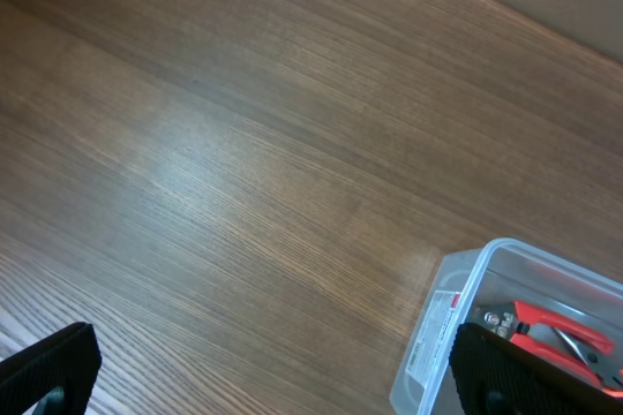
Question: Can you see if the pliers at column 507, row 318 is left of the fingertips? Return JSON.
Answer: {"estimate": false}

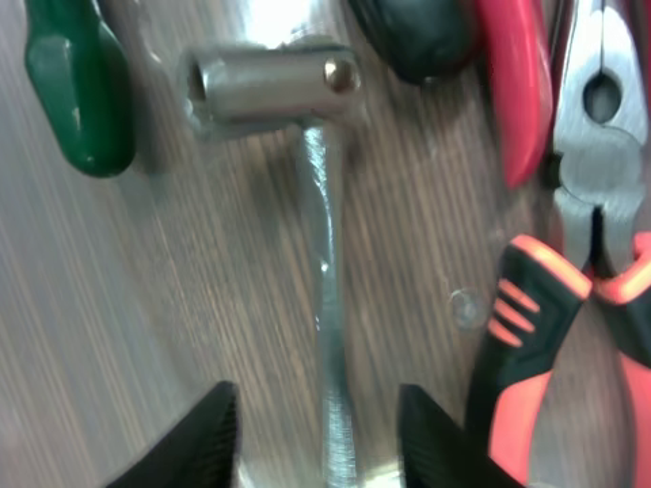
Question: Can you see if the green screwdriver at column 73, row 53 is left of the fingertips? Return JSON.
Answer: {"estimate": true}

